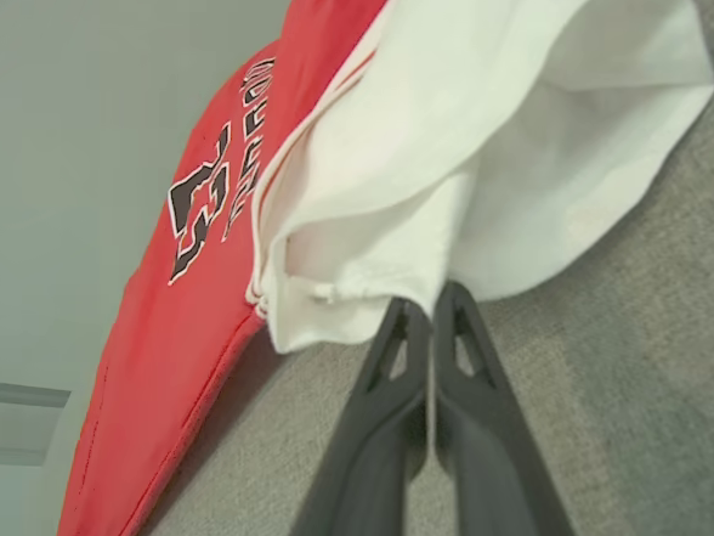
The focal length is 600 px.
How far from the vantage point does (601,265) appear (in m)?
0.124

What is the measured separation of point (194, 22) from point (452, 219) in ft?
1.924

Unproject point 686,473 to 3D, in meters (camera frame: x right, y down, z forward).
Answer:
(0.059, 0.037, 0.103)

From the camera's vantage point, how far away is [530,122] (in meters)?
0.116

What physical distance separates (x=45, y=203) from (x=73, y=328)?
27.1 cm

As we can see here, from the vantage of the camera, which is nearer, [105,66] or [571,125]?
[571,125]

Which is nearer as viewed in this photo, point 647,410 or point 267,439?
point 647,410

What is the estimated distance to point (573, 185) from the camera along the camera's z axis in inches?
4.80

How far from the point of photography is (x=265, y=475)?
0.221 metres

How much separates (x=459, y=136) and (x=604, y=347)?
0.173ft

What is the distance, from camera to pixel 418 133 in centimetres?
12.3

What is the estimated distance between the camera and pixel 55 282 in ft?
2.899

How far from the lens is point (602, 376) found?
0.119 meters

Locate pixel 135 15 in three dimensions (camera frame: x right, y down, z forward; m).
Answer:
(-0.219, -0.250, 0.599)

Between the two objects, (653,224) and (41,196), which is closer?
(653,224)

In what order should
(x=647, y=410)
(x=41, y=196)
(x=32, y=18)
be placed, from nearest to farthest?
(x=647, y=410)
(x=32, y=18)
(x=41, y=196)

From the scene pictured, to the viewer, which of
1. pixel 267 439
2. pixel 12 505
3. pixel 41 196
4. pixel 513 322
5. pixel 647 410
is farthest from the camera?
pixel 12 505

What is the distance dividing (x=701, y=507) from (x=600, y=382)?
0.095 feet

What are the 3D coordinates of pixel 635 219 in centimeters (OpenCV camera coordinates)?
(5.8, -1.0, 12.0)

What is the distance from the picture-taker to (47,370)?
1.037m

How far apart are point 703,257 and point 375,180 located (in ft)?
0.220

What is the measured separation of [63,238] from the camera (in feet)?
2.688

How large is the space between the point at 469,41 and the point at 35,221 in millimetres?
797
